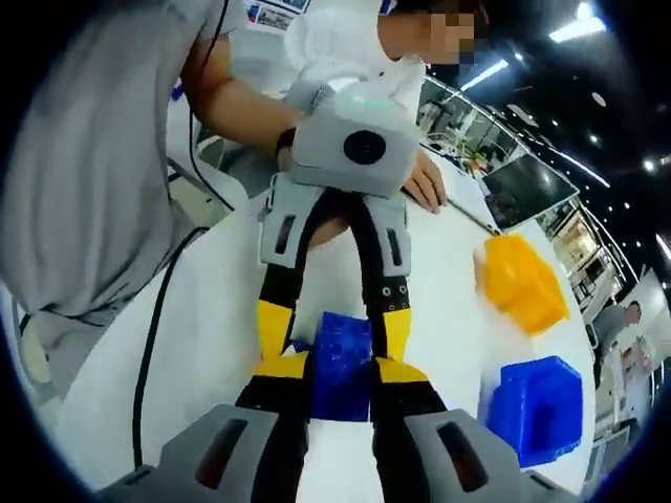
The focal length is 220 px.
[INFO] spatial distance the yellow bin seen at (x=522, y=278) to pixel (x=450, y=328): 13.3 centimetres
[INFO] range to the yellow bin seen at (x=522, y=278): 21.8 centimetres
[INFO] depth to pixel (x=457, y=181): 54.1 centimetres
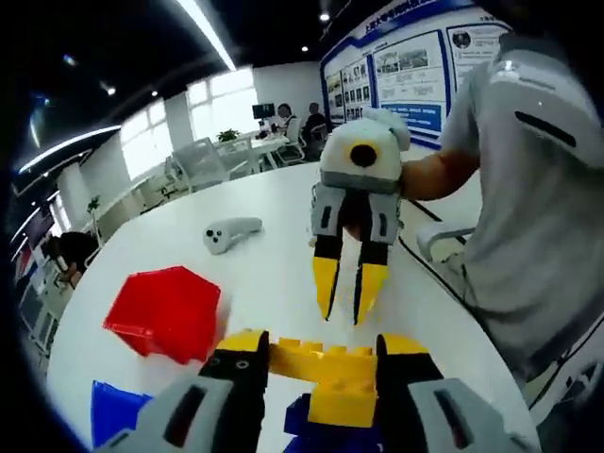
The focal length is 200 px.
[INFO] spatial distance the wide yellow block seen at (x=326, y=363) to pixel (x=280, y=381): 12.0 centimetres
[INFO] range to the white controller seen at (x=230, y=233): 37.9 centimetres
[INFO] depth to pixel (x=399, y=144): 16.3 centimetres
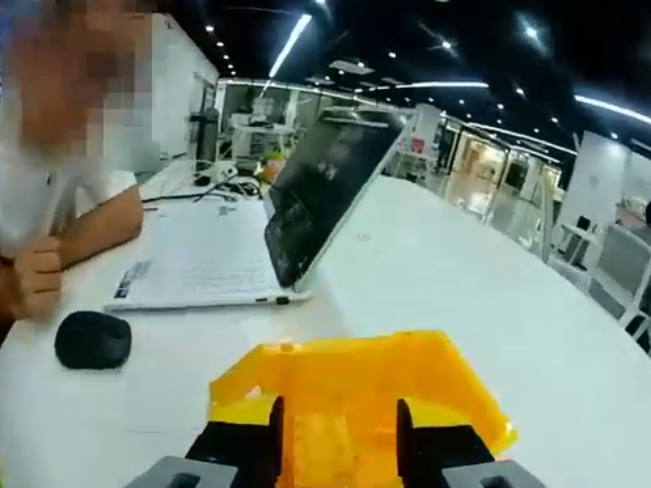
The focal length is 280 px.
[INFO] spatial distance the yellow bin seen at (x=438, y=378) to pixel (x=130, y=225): 48.3 centimetres
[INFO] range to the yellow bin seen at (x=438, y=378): 17.4 centimetres
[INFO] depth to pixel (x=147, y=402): 16.8 centimetres
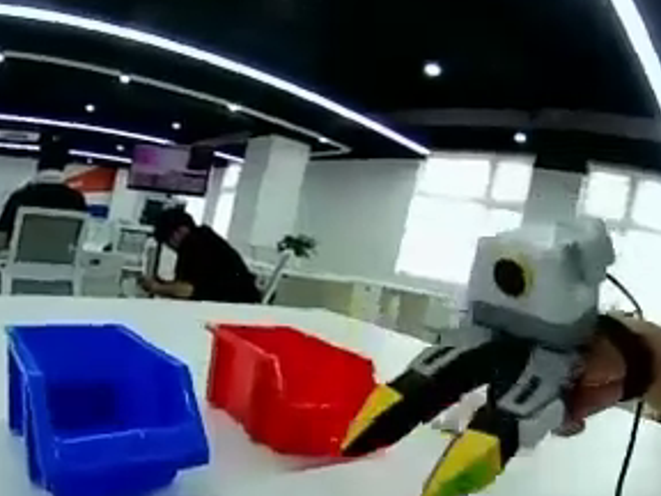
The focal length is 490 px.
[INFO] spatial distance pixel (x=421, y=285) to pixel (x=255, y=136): 273.9 centimetres
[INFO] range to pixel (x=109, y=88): 505.3 centimetres
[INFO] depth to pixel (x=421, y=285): 526.7 centimetres
